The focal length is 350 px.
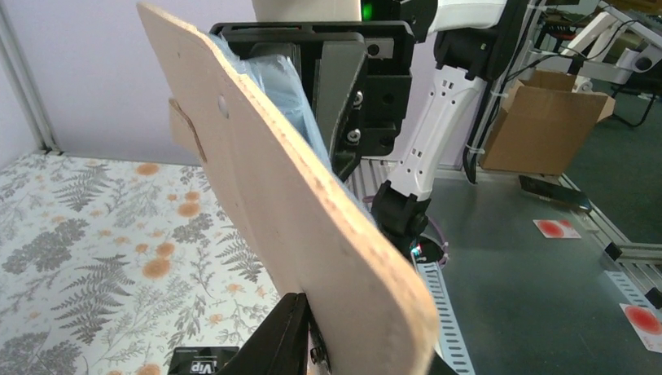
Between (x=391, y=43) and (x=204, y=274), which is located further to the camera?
(x=204, y=274)

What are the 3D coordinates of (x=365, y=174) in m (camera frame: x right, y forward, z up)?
(0.082, 0.848, 0.030)

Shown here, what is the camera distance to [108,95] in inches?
30.21

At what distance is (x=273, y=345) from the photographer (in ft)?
0.212

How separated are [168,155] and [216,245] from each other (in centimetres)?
35.4

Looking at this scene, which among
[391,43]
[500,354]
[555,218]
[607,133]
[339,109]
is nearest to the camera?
[339,109]

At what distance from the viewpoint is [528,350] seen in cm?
52.2

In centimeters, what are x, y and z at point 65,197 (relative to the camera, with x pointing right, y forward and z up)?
(-50.8, 67.0, -1.9)

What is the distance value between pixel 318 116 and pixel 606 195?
2714 mm

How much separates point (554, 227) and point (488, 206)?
0.144 meters

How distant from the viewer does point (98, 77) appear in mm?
743

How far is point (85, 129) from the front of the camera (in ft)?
2.662

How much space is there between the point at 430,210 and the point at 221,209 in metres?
0.437

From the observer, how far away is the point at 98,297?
0.514m

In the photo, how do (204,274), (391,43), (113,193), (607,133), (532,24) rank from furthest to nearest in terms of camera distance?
1. (607,133)
2. (113,193)
3. (532,24)
4. (204,274)
5. (391,43)

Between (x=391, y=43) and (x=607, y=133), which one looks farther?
(x=607, y=133)

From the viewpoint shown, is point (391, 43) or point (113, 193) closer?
point (391, 43)

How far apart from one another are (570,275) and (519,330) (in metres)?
0.196

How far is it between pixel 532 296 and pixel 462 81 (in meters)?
0.396

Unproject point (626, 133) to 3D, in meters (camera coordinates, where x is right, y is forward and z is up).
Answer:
(2.628, 3.085, 0.481)

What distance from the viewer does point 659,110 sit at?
12.004 ft

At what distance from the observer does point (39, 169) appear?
72.7 centimetres

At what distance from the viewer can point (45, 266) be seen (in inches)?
21.45
